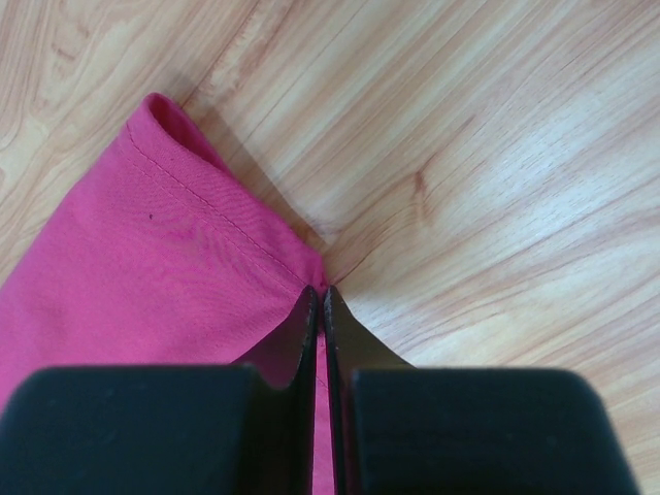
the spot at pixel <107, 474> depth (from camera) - 29 mm
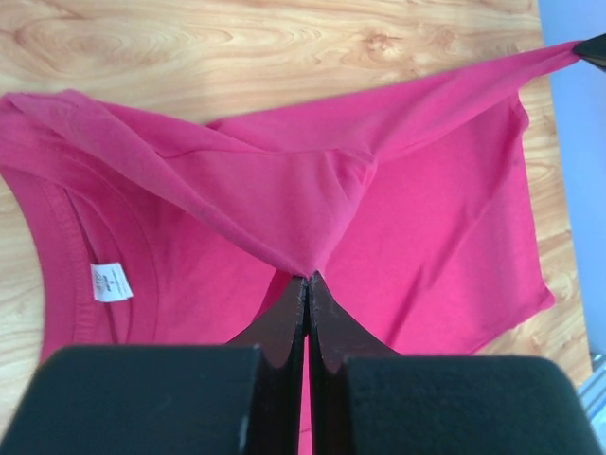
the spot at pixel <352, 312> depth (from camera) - 367 mm
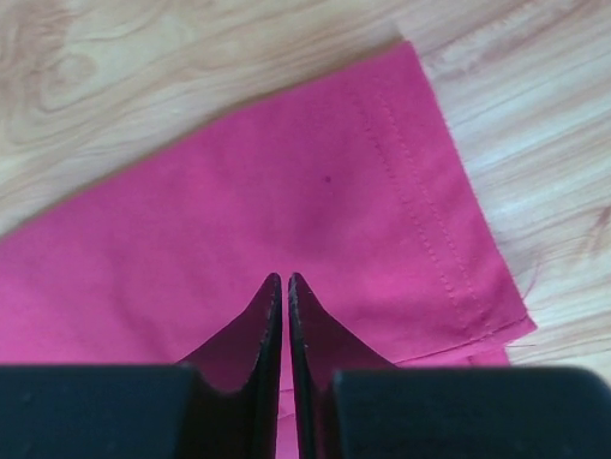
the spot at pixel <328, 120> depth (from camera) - 143 mm
